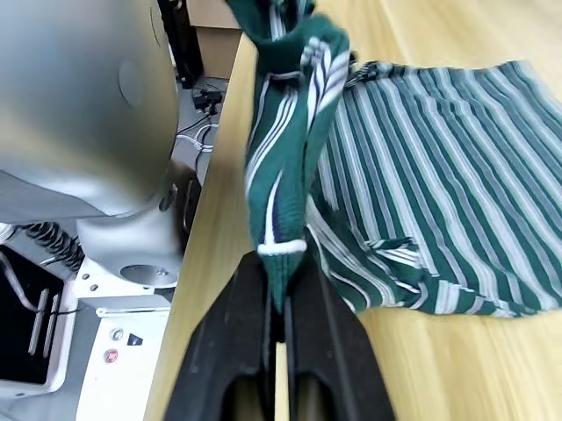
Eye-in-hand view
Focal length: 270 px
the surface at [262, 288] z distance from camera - 6.8 centimeters
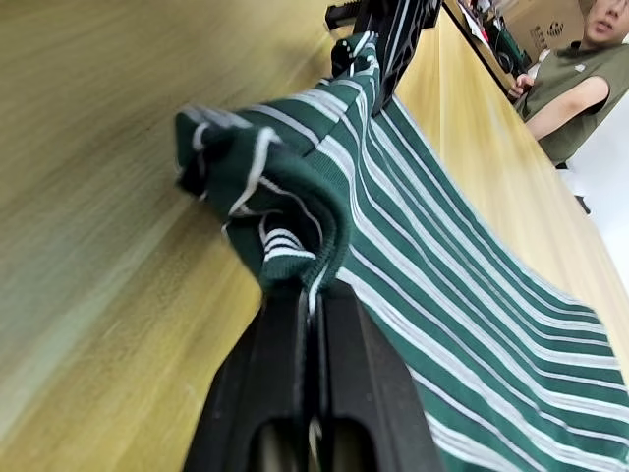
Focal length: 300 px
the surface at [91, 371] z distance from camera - 7.6 centimeters
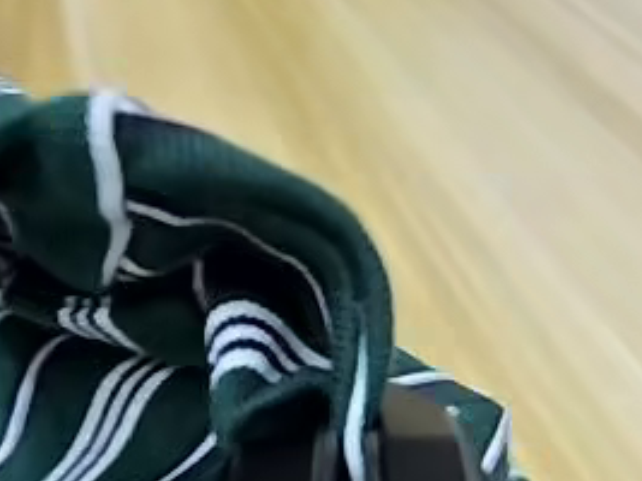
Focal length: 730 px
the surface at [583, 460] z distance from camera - 19.6 centimeters
